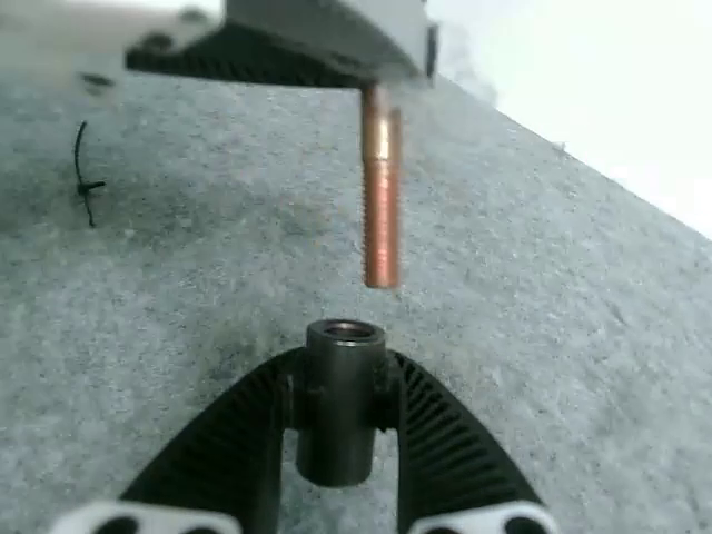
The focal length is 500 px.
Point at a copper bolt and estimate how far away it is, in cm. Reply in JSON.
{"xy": [379, 117], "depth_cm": 12.2}
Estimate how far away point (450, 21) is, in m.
0.514
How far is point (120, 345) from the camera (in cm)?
21.7
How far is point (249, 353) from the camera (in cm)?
22.9
